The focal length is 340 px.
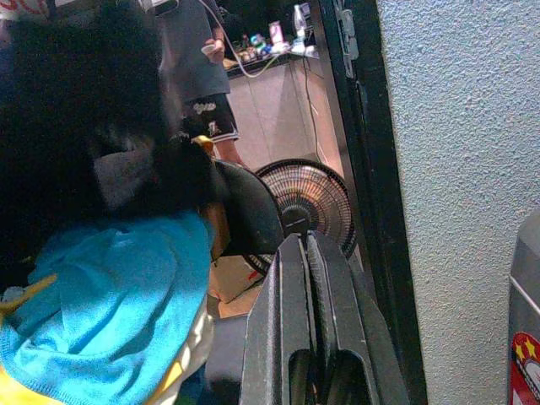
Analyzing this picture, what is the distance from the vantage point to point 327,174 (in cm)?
87.4

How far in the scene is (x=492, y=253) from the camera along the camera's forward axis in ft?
1.230

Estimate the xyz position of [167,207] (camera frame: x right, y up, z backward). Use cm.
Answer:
(-12.6, -1.1, -42.0)

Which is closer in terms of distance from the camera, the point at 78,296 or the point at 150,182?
the point at 78,296

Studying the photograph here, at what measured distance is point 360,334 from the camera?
6.9 centimetres

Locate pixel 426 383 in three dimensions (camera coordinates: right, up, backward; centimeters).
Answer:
(20.7, -24.5, -44.9)

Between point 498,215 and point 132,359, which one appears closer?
point 132,359

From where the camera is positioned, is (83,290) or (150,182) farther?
(150,182)

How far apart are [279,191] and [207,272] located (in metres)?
0.538

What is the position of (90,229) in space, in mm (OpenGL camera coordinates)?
(-198, -35, -377)

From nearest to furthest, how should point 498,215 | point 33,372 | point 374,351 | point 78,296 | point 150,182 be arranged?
1. point 374,351
2. point 33,372
3. point 78,296
4. point 498,215
5. point 150,182

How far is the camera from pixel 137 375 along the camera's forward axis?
0.901 feet

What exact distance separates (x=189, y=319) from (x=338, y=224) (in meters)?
0.632

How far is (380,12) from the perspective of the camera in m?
0.283

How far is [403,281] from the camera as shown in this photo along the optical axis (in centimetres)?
39.1

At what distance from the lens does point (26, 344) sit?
26.6 cm

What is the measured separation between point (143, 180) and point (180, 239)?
9.1 cm

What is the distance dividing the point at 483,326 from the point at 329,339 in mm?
444

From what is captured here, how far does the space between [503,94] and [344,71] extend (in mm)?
147

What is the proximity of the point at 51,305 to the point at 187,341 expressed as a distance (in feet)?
0.401

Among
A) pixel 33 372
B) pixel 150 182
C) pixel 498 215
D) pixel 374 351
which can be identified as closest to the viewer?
pixel 374 351

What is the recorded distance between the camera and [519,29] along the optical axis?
290 millimetres

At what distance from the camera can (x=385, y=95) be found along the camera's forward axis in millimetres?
309
